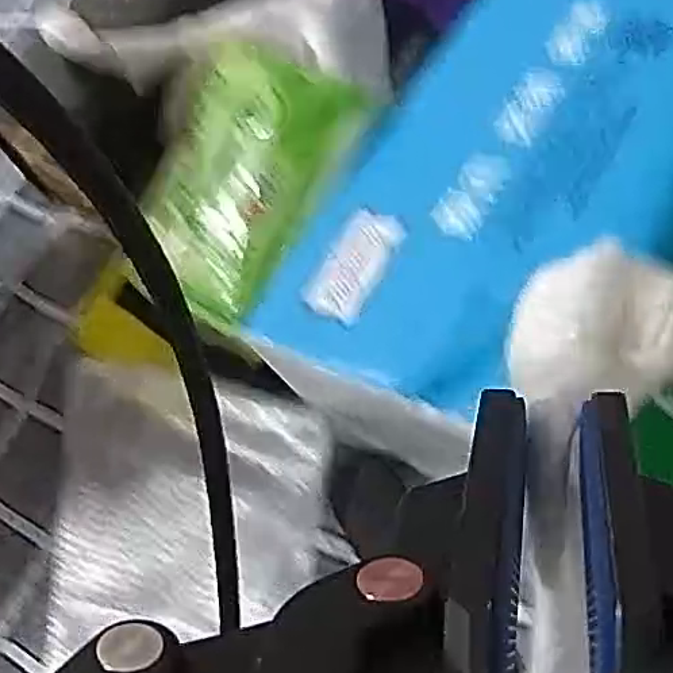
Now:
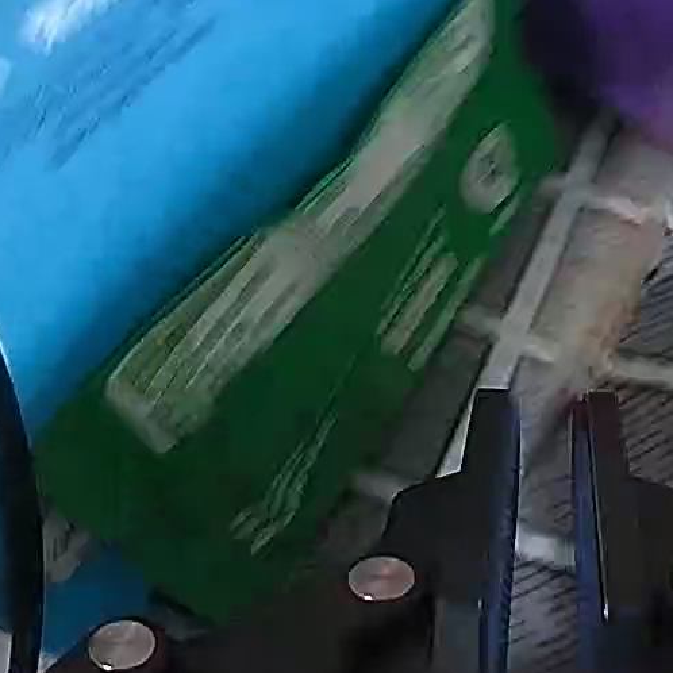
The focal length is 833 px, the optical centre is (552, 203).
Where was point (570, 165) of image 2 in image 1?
out of view
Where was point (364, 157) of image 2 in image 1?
out of view
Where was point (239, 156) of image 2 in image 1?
out of view
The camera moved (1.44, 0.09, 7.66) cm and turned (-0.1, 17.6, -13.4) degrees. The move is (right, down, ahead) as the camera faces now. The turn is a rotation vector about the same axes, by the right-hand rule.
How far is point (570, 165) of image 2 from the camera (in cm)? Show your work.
In image 1: out of view, so can't triangulate
Depth ≈ 18.9 cm
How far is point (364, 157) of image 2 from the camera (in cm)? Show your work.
In image 1: out of view, so can't triangulate
Depth ≈ 12.4 cm
